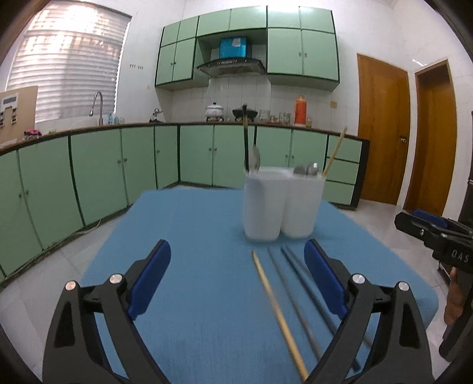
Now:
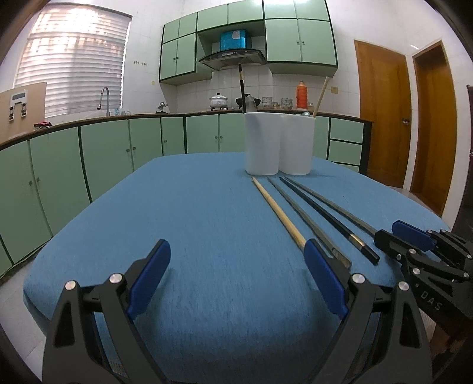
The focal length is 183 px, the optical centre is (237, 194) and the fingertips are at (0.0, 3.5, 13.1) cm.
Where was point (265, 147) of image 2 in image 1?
[267, 213]
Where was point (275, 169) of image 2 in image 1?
[276, 233]
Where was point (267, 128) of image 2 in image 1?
[270, 193]
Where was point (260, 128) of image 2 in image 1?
[262, 192]
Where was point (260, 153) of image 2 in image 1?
[261, 219]
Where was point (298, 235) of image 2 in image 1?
[296, 355]
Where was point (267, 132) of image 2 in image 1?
[271, 196]
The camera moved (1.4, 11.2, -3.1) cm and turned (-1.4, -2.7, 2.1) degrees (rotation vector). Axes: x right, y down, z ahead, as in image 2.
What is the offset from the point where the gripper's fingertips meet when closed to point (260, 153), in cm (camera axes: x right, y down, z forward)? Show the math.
Match in image 1: (261, 219)
Lens distortion: small
Corrected for the turn = (261, 219) rotated by (1.4, 2.7, -2.1) degrees = (271, 214)
Shift in y = 214 - 153 = 61 px
Pixels from centre = 214 - 194 = 20 px
Depth = (focal length * move down - pixels from centre * move ahead) / shift = (183 * 11.2 - 20 * (-3.1)) / 61 = (2049.6 - (-62)) / 61 = 2111.6 / 61 = 34.6 cm
Right of the camera = (x - centre x) * depth / focal length = (260 - 237) * 34.6 / 183 = 4.3 cm
Down from the camera = (y - centre y) * depth / focal length = (153 - 194) * 34.6 / 183 = -7.8 cm
From the fingertips = (right, down, depth) - fingertips = (4.3, -7.8, 34.6) - (0.0, 3.5, 13.1) = (4.3, -11.3, 21.5) cm
Between the fingers? no
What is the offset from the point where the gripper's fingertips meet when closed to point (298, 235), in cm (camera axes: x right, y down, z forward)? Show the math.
Match in image 1: (296, 355)
Lens distortion: too large to triangulate
Depth: about 15.0 cm
Right of the camera: about 5.3 cm
Down from the camera: about 3.6 cm
From the fingertips = (right, down, depth) - fingertips = (5.3, 3.6, 15.0) - (0.0, 3.5, 13.1) = (5.3, 0.1, 1.9) cm
Between the fingers? no
